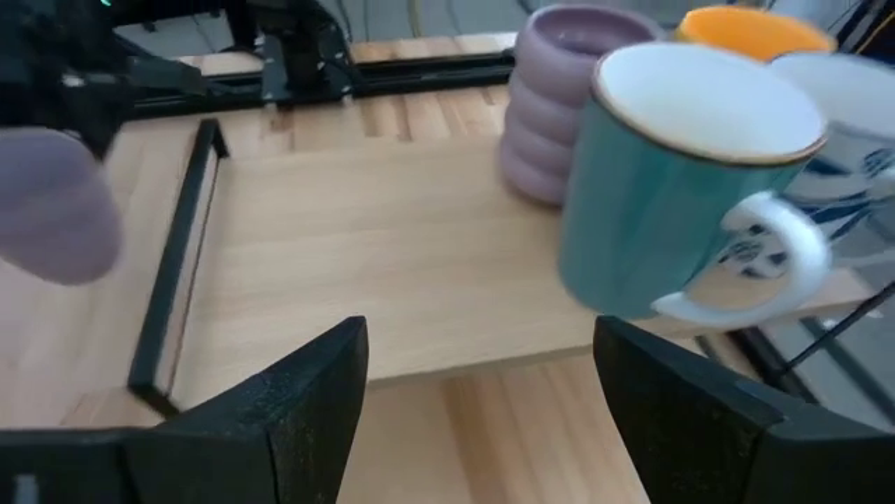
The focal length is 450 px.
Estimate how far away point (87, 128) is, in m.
0.34
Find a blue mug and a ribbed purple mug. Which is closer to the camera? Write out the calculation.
Blue mug: at (704, 130), depth ≈ 17.8 cm
Ribbed purple mug: at (569, 34), depth ≈ 28.7 cm
Comparison: 17.8 < 28.7
Closer: blue mug
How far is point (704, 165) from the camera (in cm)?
17.0
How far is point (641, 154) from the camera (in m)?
0.18
